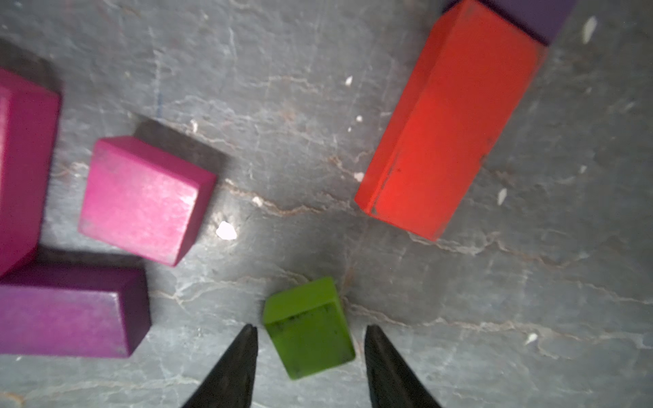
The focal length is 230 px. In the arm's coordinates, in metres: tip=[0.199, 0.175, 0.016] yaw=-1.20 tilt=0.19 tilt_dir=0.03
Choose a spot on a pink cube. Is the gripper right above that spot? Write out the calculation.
Pink cube: at (148, 191)
Where the gripper would land: (316, 334)
Error right in the picture ~ -0.051 m
Error up in the picture ~ 0.059 m
Picture right, in the arm's axes = (cos(yaw), sin(yaw)) = (cos(-1.20), sin(-1.20)) = (0.362, -0.932)
Picture up, in the arm's axes = (-sin(yaw), cos(yaw)) = (0.932, 0.362)
Move = error right * picture right + error up * picture up = -0.051 * (0.362, -0.932) + 0.059 * (0.932, 0.362) = (0.037, 0.069) m
Goal = tip + move = (0.199, 0.175) + (0.037, 0.069) = (0.236, 0.244) m
Distance to move = sqrt(0.037**2 + 0.069**2) = 0.078 m
Lined up (within 0.02 m)? 0.078 >= 0.02, so no
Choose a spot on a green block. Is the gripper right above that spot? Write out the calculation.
Green block: at (304, 322)
Where the gripper would land: (316, 334)
Error right in the picture ~ -0.005 m
Error up in the picture ~ 0.012 m
Picture right, in the arm's axes = (cos(yaw), sin(yaw)) = (cos(-1.20), sin(-1.20)) = (0.362, -0.932)
Picture up, in the arm's axes = (-sin(yaw), cos(yaw)) = (0.932, 0.362)
Move = error right * picture right + error up * picture up = -0.005 * (0.362, -0.932) + 0.012 * (0.932, 0.362) = (0.009, 0.009) m
Goal = tip + move = (0.199, 0.175) + (0.009, 0.009) = (0.208, 0.184) m
Distance to move = sqrt(0.009**2 + 0.009**2) = 0.013 m
Lined up (within 0.02 m)? 0.013 < 0.02, so yes
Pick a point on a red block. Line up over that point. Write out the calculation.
Red block: at (479, 61)
Where the gripper would land: (316, 334)
Error right in the picture ~ 0.045 m
Error up in the picture ~ 0.093 m
Picture right, in the arm's axes = (cos(yaw), sin(yaw)) = (cos(-1.20), sin(-1.20)) = (0.362, -0.932)
Picture up, in the arm's axes = (-sin(yaw), cos(yaw)) = (0.932, 0.362)
Move = error right * picture right + error up * picture up = 0.045 * (0.362, -0.932) + 0.093 * (0.932, 0.362) = (0.103, -0.008) m
Goal = tip + move = (0.199, 0.175) + (0.103, -0.008) = (0.302, 0.167) m
Distance to move = sqrt(0.103**2 + (-0.008)**2) = 0.103 m
Lined up before moving (within 0.02 m)? 0.103 >= 0.02, so no
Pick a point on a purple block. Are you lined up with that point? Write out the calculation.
Purple block: at (71, 310)
Where the gripper would land: (316, 334)
Error right in the picture ~ -0.087 m
Error up in the picture ~ 0.019 m
Picture right, in the arm's axes = (cos(yaw), sin(yaw)) = (cos(-1.20), sin(-1.20)) = (0.362, -0.932)
Picture up, in the arm's axes = (-sin(yaw), cos(yaw)) = (0.932, 0.362)
Move = error right * picture right + error up * picture up = -0.087 * (0.362, -0.932) + 0.019 * (0.932, 0.362) = (-0.014, 0.088) m
Goal = tip + move = (0.199, 0.175) + (-0.014, 0.088) = (0.185, 0.263) m
Distance to move = sqrt((-0.014)**2 + 0.088**2) = 0.089 m
Lined up (within 0.02 m)? 0.089 >= 0.02, so no
